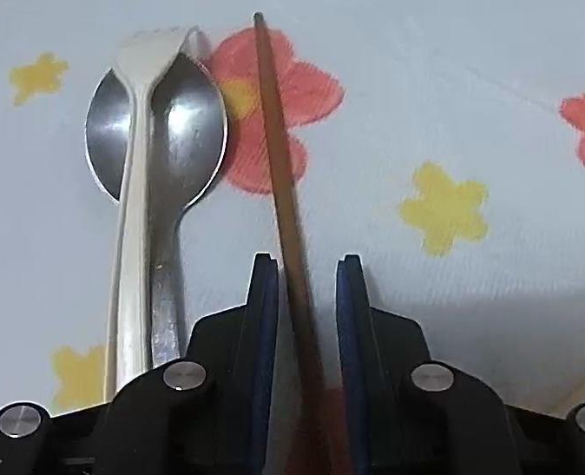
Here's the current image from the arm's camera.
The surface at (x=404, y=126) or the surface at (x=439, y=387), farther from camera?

surface at (x=404, y=126)

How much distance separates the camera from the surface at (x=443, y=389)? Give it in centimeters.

7.8

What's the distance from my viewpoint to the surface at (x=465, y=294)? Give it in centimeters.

13.1

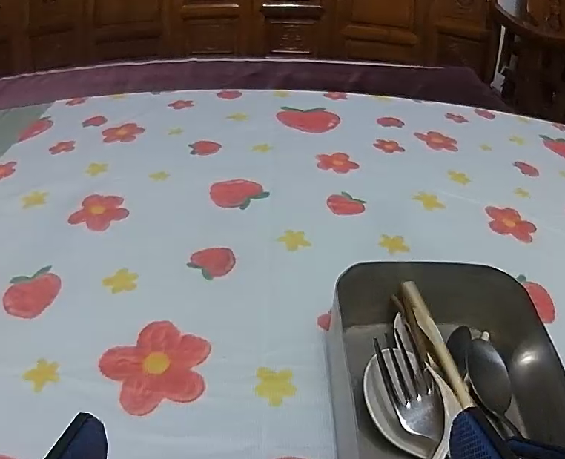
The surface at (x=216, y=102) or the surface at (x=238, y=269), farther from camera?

surface at (x=216, y=102)

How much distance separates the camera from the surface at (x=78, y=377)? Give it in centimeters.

25.1

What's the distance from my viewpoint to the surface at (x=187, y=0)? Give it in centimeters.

114.8

